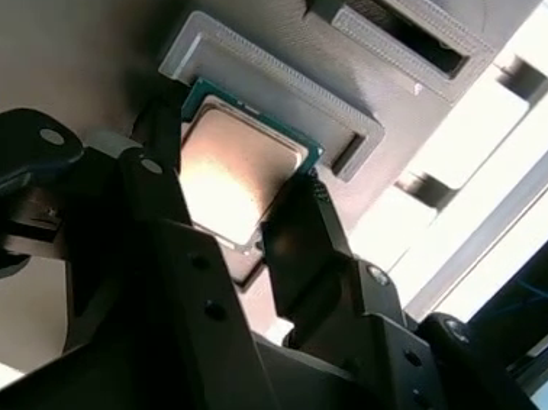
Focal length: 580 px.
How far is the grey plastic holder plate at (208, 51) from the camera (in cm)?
14.8
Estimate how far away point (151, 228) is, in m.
0.091
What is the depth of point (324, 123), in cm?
14.6
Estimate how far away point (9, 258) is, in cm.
10.5
